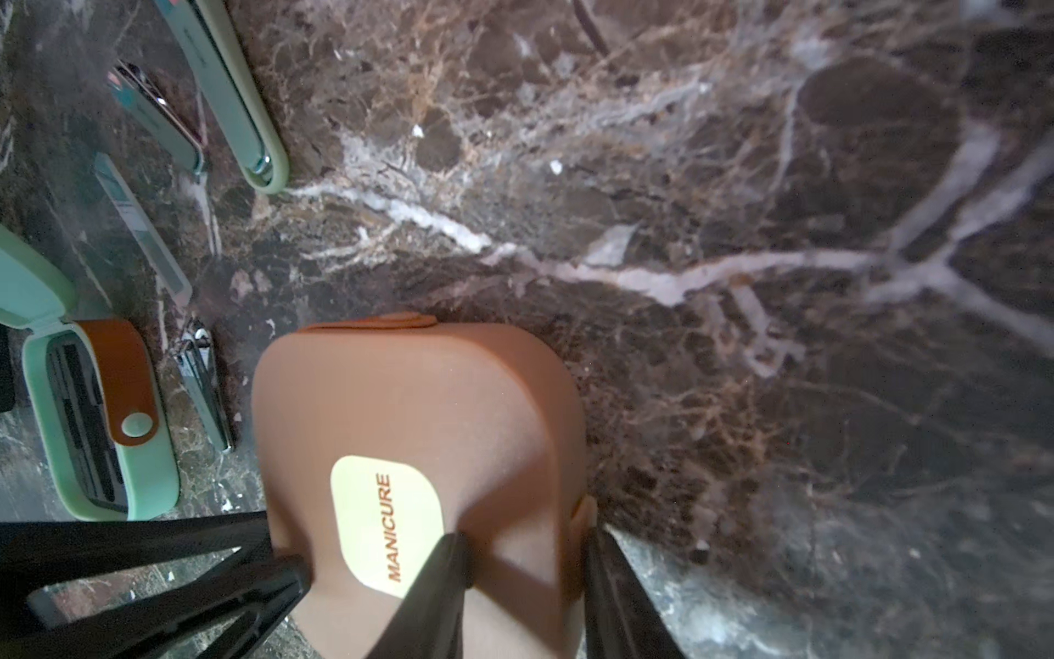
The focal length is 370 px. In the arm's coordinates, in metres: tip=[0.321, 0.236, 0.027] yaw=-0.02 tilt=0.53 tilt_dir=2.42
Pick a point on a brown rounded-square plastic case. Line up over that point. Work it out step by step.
Brown rounded-square plastic case: at (455, 401)
Where the gripper would land: (524, 549)
Error right in the image ≈ -0.014 m
Error up in the image ≈ 0.037 m
Image right, in the arm's axes = (cos(yaw), sin(yaw)) = (cos(-0.02), sin(-0.02)) = (1.000, -0.020)
Image up, in the arm's axes = (-sin(yaw), cos(yaw)) = (0.020, 1.000)
Move = error right × image right + error up × image up = -0.014 × (1.000, -0.020) + 0.037 × (0.020, 1.000) = (-0.013, 0.037) m
Goal = tip + move = (0.321, 0.236) + (-0.013, 0.037) = (0.308, 0.273) m
Distance to move = √((-0.013)² + 0.037²) = 0.039 m
Lined up before moving (within 0.02 m)? 0.039 ≥ 0.02, so no
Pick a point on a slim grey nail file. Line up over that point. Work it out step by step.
Slim grey nail file: at (111, 182)
Where the gripper would land: (524, 549)
Error right in the image ≈ -0.237 m
Error up in the image ≈ 0.111 m
Image right, in the arm's axes = (cos(yaw), sin(yaw)) = (cos(-0.02), sin(-0.02)) = (1.000, -0.020)
Image up, in the arm's axes = (-sin(yaw), cos(yaw)) = (0.020, 1.000)
Move = error right × image right + error up × image up = -0.237 × (1.000, -0.020) + 0.111 × (0.020, 1.000) = (-0.235, 0.116) m
Goal = tip + move = (0.321, 0.236) + (-0.235, 0.116) = (0.086, 0.352) m
Distance to move = √((-0.235)² + 0.116²) = 0.262 m
Lined up before moving (within 0.02 m)? 0.262 ≥ 0.02, so no
